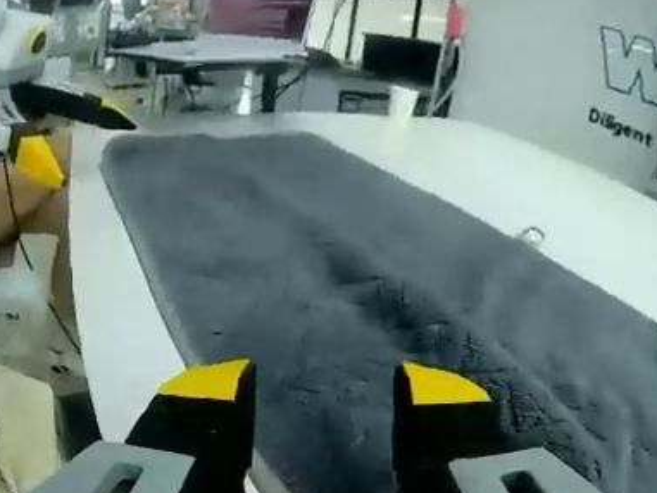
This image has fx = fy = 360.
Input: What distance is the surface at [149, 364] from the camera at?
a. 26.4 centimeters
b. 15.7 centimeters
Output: b.
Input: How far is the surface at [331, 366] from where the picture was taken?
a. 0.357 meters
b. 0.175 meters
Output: b.
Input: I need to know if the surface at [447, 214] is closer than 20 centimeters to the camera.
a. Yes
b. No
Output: b.
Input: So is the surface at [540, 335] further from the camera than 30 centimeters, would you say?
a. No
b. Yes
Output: a.
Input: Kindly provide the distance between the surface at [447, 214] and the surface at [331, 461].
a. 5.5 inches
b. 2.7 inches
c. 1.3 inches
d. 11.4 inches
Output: d.
